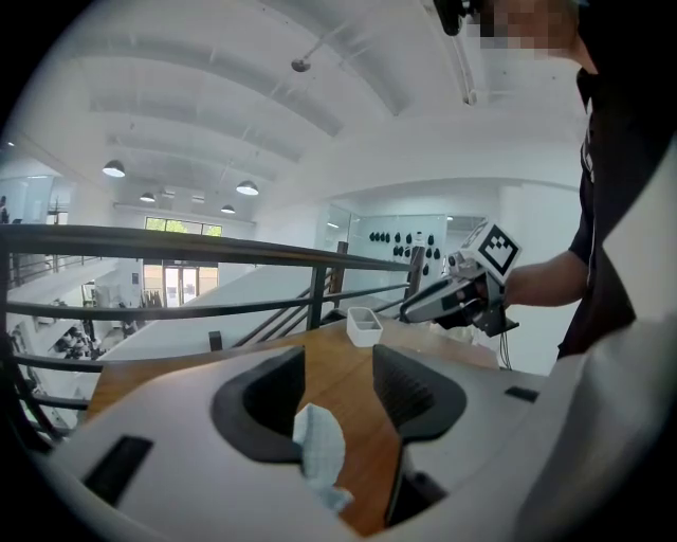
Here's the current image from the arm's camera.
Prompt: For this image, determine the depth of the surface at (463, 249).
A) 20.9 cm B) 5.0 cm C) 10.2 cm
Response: A

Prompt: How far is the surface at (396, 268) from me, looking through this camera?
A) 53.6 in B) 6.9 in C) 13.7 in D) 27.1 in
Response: A

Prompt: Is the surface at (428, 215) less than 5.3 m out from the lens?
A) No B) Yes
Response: B

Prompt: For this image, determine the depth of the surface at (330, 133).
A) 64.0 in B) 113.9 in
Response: B

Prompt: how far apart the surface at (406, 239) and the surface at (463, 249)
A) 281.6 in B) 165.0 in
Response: B

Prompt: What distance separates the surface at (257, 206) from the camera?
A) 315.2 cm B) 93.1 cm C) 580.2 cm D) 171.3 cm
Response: C

